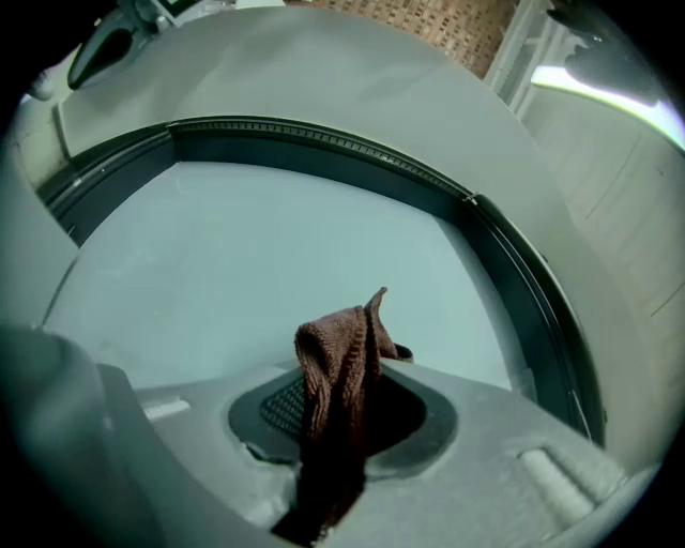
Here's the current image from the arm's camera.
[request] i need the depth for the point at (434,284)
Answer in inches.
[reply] About 8.1 inches.
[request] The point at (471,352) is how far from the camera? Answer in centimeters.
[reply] About 15.4 centimeters.
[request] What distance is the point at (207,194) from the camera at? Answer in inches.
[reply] About 7.3 inches.
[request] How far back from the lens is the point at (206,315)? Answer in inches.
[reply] About 4.0 inches.
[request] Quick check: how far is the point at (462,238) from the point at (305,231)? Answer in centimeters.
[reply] About 38.9 centimeters.
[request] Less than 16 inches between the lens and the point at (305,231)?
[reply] Yes.
